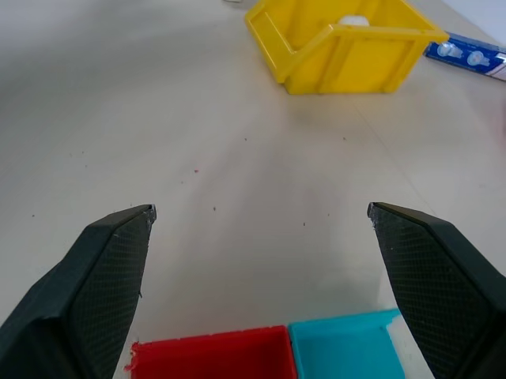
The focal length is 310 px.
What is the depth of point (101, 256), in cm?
6.6
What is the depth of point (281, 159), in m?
0.288
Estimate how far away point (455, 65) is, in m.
0.490
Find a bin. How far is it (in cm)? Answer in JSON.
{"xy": [315, 54], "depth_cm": 30.7}
